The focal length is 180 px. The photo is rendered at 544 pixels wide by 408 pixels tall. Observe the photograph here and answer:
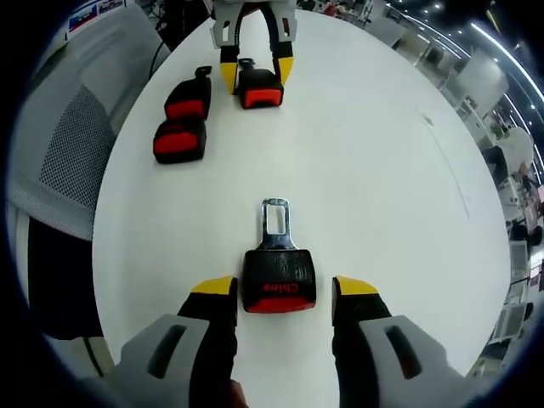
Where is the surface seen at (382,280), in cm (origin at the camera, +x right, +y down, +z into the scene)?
(10.6, 7.7, 14.8)

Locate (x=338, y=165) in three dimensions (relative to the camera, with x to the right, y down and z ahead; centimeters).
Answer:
(7.0, -4.5, 19.3)

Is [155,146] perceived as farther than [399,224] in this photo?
No

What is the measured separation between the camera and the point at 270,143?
0.19 meters

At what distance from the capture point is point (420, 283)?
15.3 centimetres

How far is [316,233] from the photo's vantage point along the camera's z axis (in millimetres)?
157

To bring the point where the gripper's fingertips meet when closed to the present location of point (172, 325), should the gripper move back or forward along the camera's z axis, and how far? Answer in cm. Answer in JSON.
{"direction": "back", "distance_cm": 7.4}

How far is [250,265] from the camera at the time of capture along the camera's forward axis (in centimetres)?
11.9

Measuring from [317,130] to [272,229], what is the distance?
0.14 meters

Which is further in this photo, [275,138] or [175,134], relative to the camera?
[275,138]

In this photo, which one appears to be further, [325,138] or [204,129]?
[325,138]

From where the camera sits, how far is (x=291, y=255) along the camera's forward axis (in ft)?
0.41

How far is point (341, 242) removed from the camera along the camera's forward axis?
157 millimetres

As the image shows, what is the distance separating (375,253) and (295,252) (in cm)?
9.2

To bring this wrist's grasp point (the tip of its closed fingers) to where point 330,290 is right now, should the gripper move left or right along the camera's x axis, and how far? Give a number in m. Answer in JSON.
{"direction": "right", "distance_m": 0.042}

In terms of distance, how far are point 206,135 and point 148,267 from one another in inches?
5.36

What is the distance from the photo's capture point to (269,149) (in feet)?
0.61

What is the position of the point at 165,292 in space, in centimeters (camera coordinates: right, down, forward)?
(-9.1, 7.2, 11.4)

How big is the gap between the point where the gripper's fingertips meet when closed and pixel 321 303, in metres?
0.04

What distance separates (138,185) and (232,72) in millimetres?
170

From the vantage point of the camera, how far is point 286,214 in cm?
15.5

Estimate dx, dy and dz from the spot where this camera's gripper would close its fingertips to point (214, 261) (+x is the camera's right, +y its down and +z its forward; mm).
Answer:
(-54, -17, 8)

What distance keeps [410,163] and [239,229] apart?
0.901ft

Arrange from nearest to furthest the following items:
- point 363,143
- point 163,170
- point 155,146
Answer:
point 155,146 < point 163,170 < point 363,143

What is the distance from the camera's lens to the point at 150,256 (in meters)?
0.12

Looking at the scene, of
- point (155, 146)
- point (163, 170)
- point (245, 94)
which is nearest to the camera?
point (155, 146)

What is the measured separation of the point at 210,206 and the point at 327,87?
28.2 cm
